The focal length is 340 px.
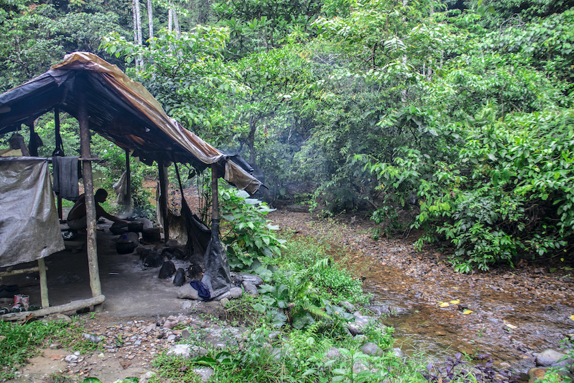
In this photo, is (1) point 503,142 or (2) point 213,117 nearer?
(1) point 503,142

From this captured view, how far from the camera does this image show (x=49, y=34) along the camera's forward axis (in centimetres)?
1709

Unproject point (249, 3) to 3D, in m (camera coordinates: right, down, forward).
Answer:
(-1.60, -7.91, 14.42)

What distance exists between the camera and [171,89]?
7.88 metres

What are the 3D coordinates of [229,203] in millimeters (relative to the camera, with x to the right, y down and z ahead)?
(-1105, 232, 6625)

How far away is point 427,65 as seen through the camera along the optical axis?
9352 mm

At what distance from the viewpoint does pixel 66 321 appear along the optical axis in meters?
4.09

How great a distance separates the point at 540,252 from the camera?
655 cm

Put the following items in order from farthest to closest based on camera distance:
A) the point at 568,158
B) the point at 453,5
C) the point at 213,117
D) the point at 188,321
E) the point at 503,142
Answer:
the point at 453,5, the point at 213,117, the point at 503,142, the point at 568,158, the point at 188,321

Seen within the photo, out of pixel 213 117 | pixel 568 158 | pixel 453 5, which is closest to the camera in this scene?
pixel 568 158

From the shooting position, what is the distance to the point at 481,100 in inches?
357

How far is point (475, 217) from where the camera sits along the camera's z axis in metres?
7.20

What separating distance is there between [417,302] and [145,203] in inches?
367

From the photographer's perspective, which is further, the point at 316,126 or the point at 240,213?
the point at 316,126

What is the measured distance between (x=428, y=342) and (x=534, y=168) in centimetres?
381

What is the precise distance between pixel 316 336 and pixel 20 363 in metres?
3.23

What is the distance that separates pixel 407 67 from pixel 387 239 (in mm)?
4578

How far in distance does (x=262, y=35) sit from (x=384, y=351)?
13.3 m

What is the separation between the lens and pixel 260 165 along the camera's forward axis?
13312 mm

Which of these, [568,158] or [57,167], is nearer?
[57,167]

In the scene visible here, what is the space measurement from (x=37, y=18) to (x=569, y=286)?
20.4 m

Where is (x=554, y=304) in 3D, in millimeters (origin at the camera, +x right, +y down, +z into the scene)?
(4497, 1901, 5750)

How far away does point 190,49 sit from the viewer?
25.6ft
